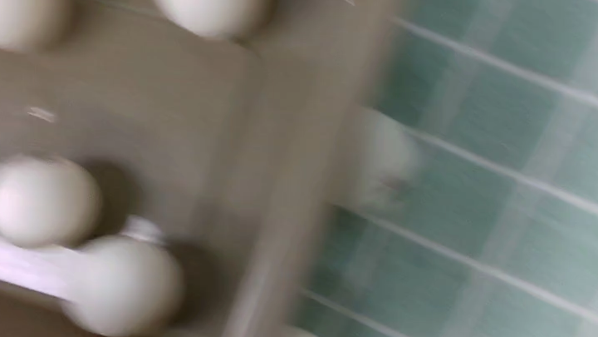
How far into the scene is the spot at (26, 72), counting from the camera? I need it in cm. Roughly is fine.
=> 34 centimeters.
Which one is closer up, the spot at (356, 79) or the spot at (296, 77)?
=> The spot at (356, 79).
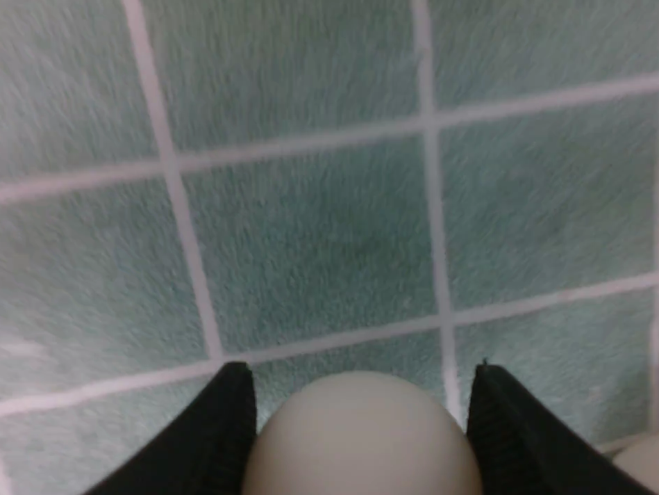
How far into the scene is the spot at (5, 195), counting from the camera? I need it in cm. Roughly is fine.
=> 11 centimeters.
